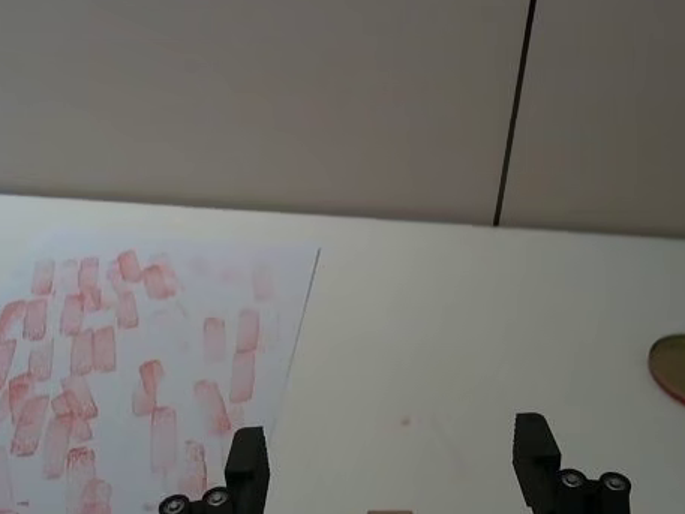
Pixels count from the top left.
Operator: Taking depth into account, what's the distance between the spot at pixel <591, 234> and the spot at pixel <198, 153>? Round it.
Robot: Approx. 31 cm
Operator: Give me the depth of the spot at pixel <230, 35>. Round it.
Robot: Approx. 41 cm
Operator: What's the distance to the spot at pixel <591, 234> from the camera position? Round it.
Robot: Approx. 44 cm
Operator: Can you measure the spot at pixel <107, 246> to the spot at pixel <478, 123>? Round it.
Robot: Approx. 28 cm
